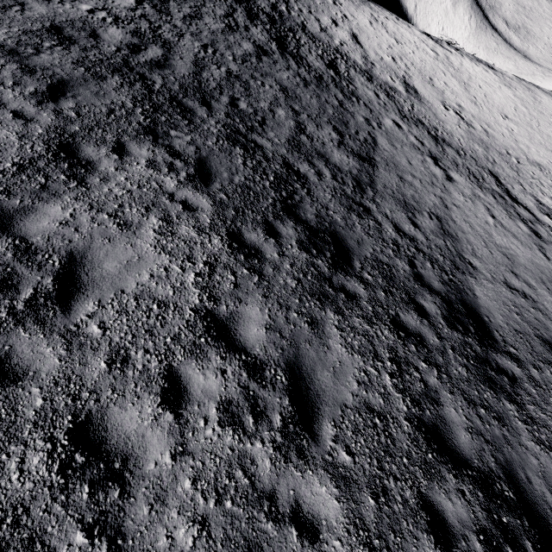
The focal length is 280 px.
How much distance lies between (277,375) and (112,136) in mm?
6834

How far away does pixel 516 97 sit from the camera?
80.7 feet

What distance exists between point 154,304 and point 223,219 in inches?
103

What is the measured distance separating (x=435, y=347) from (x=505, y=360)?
6.96 feet

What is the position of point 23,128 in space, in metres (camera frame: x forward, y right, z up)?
(5.88, -5.38, 3.13)

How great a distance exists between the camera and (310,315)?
553 centimetres

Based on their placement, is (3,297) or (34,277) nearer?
(3,297)

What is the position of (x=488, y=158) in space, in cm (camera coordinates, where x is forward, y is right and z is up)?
(1758, 1354, 750)

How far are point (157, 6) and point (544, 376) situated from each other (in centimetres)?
1911

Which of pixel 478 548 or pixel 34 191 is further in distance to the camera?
pixel 34 191

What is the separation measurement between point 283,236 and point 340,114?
10.1m

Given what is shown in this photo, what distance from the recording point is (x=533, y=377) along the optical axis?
6527 millimetres

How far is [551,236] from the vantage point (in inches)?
521

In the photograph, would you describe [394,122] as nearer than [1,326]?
No

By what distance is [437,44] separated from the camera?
26984 mm

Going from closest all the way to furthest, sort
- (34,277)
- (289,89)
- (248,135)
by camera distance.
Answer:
1. (34,277)
2. (248,135)
3. (289,89)

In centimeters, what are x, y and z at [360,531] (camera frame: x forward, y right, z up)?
(351, 107, -325)

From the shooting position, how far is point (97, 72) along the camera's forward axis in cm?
802

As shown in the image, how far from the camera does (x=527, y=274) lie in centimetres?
1007

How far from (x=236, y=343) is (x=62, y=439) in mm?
2418

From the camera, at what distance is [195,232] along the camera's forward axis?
19.0 feet

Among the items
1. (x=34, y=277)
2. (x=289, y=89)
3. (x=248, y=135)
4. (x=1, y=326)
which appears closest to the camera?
(x=1, y=326)

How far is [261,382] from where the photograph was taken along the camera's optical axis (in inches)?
171
